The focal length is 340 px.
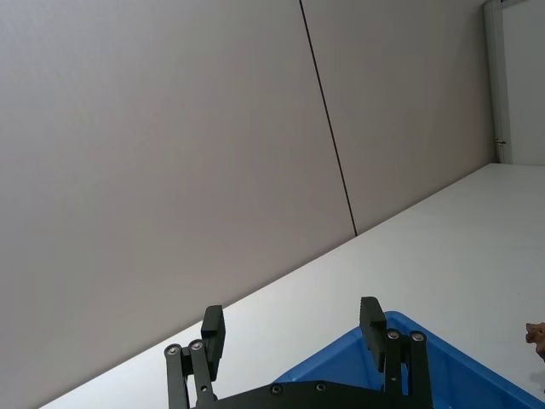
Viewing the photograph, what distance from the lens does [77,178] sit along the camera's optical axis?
16.43 inches

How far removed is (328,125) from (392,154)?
16.7 cm

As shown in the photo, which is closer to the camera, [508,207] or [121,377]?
[121,377]

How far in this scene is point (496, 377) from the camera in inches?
9.55

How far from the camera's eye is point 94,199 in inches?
16.88

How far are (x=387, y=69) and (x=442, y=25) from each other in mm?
169

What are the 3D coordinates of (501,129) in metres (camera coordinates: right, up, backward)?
(0.525, 0.163, -0.768)

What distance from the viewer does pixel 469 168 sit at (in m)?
0.783

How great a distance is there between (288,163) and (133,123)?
245 mm

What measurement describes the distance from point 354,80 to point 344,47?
0.194 feet

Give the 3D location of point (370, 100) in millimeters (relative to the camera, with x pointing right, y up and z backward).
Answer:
(179, 185, -622)

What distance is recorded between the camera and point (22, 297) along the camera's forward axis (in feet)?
1.335

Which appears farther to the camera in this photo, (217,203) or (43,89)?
(217,203)

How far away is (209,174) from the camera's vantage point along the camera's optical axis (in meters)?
0.500

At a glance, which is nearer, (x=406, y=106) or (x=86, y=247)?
(x=86, y=247)

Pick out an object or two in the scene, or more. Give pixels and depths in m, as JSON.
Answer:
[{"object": "box", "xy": [443, 383], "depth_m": 0.292}]

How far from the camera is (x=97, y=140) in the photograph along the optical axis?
1.398ft

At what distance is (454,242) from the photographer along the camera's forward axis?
1.808 feet
